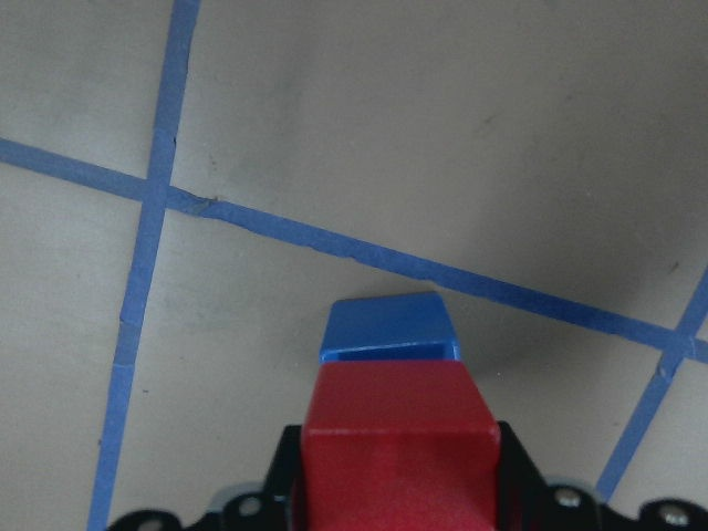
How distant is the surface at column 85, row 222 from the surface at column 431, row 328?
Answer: Roughly 15.3 cm in a straight line.
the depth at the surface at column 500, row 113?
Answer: I'd estimate 20.2 cm.
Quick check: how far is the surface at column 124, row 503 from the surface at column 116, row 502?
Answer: Roughly 0.4 cm in a straight line.
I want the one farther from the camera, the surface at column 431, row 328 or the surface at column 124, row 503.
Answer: The surface at column 124, row 503 is the farther one.
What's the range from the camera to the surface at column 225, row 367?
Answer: The depth is 23.8 cm.
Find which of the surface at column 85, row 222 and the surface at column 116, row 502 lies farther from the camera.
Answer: My answer is the surface at column 116, row 502.
